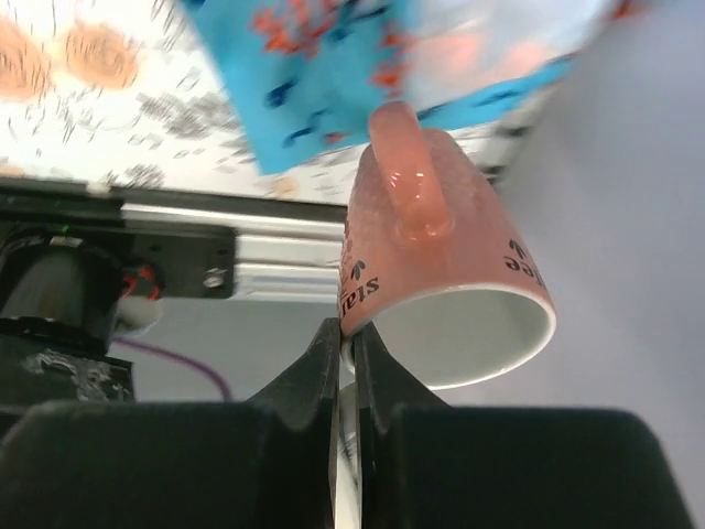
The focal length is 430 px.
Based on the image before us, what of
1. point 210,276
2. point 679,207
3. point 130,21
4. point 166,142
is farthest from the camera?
point 210,276

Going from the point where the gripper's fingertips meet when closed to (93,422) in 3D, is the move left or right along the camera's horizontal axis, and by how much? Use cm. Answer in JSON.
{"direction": "left", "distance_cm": 1.9}

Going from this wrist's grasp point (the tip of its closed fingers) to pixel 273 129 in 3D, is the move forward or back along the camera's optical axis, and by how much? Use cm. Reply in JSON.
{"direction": "forward", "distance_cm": 4.4}

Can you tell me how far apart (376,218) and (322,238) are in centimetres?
16.2

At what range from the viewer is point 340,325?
12.9 centimetres

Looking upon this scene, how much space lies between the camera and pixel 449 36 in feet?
0.611

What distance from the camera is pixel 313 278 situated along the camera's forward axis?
0.331 meters

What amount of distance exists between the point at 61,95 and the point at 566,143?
267mm

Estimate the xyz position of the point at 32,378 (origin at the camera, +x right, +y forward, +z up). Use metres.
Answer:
(-0.136, 0.182, -0.046)

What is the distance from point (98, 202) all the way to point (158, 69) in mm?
94

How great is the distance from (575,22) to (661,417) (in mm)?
192

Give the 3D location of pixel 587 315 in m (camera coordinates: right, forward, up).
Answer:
(0.134, 0.245, -0.026)

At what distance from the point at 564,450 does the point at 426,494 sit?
0.035ft

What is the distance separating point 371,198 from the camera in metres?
0.146

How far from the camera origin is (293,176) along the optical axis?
249mm

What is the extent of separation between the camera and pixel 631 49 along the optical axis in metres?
0.216

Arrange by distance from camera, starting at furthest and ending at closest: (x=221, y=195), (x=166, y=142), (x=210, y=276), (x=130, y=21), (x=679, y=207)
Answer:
(x=210, y=276) → (x=221, y=195) → (x=166, y=142) → (x=679, y=207) → (x=130, y=21)

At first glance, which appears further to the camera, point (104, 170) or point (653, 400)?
point (104, 170)

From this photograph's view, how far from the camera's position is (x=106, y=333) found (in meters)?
0.247

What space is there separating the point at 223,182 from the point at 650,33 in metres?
0.229

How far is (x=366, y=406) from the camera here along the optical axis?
7.4 centimetres

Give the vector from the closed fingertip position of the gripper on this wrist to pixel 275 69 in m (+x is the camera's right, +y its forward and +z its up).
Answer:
(-0.030, 0.024, 0.099)

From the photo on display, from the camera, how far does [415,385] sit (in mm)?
86

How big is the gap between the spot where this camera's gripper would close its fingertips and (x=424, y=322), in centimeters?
3.6

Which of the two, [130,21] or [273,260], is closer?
[130,21]

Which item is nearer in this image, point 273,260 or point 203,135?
point 203,135

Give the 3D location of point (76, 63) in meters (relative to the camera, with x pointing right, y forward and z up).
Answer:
(-0.118, 0.183, 0.088)
